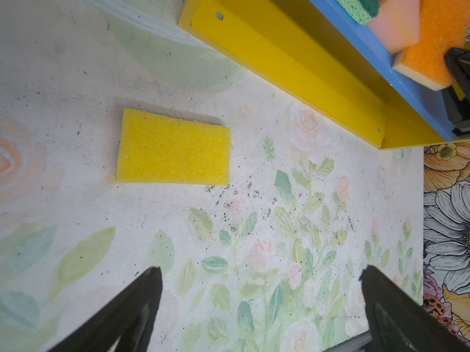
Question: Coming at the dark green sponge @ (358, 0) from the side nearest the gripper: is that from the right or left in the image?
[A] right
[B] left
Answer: [B] left

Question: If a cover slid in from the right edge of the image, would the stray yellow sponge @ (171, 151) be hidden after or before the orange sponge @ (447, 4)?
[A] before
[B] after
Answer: [B] after

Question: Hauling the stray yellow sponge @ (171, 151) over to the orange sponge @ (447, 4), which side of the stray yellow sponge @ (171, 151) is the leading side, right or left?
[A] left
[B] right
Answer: [B] right

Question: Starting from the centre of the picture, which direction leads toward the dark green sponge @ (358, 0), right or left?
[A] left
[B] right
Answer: [B] right

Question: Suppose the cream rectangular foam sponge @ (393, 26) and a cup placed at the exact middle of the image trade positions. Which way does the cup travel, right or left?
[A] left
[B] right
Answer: [B] right

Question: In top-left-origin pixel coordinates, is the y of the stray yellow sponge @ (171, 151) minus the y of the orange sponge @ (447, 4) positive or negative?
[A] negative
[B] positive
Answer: [B] positive

